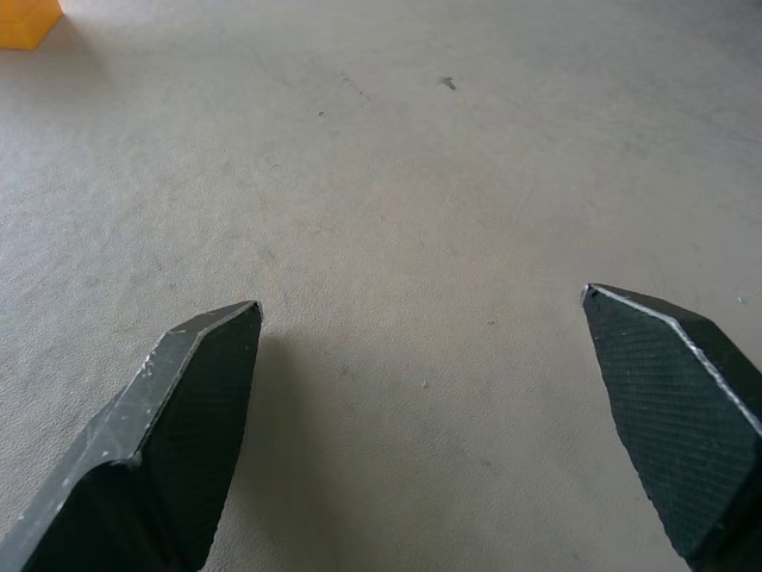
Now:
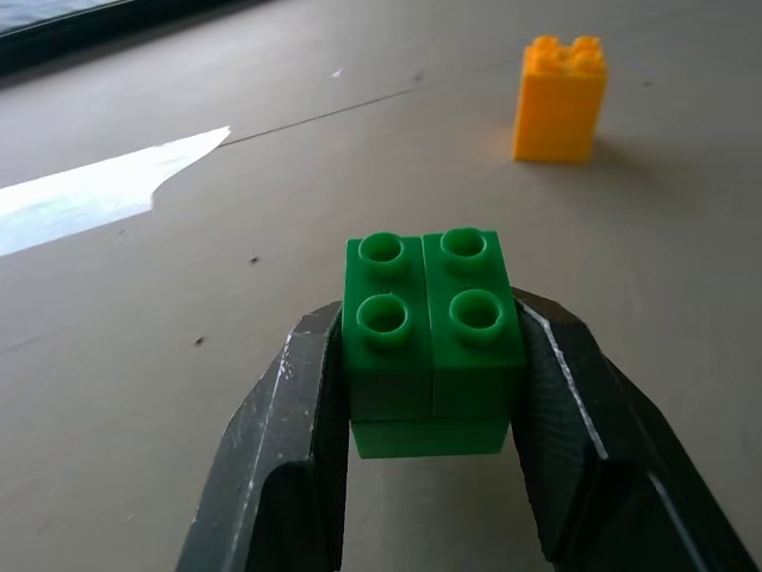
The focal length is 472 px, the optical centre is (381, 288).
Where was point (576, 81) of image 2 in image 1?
out of view
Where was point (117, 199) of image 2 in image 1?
out of view
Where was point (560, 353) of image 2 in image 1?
on the gripper
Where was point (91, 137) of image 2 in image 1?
out of view
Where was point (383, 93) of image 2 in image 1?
out of view
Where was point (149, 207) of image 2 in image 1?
out of view
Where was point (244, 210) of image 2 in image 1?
out of view
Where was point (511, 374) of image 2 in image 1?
out of view
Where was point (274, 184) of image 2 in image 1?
out of view
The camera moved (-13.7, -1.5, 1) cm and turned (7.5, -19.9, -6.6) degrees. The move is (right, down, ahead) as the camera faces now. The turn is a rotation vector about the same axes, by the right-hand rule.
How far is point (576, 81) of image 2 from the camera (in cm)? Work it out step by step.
Match in image 1: out of view, so can't triangulate
Estimated depth ≈ 18.3 cm
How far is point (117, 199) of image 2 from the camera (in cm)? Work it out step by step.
Match in image 1: out of view, so can't triangulate
Estimated depth ≈ 21.0 cm
